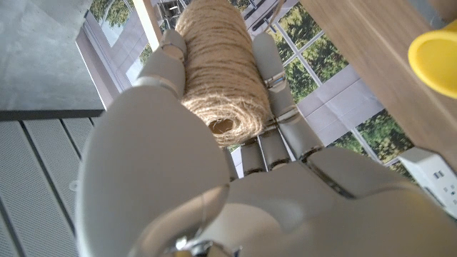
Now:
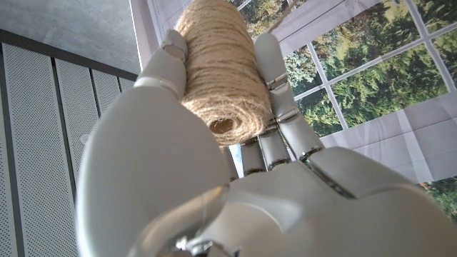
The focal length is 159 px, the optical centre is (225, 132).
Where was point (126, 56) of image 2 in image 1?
[93, 97]
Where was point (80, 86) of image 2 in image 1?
[55, 139]
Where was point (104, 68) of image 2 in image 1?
[74, 114]
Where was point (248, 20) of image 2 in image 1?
hidden
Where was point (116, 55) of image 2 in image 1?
[83, 98]
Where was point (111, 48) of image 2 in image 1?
[75, 94]
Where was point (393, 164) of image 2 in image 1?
hidden
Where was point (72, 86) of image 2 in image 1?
[48, 141]
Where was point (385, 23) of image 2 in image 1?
hidden
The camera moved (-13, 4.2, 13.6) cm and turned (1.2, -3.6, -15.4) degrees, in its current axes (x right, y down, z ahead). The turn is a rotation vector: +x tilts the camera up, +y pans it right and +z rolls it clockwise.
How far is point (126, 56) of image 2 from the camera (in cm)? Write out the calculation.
Match in image 1: (93, 97)
Lens distortion: small, but non-square pixels can throw off triangulation
Depth ≈ 132.5 cm
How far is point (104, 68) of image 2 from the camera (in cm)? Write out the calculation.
Match in image 1: (74, 114)
Lens distortion: small, but non-square pixels can throw off triangulation
Depth ≈ 129.9 cm
